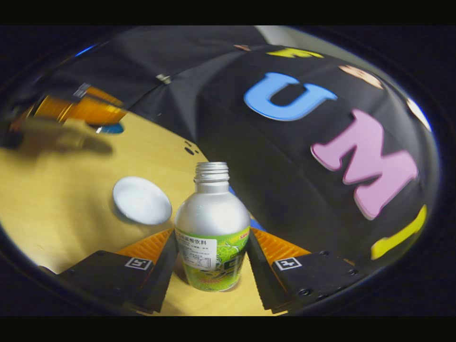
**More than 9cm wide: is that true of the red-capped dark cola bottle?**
I can't tell, because I don't see any red-capped dark cola bottle.

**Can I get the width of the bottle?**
Somewhere near 6.0cm.

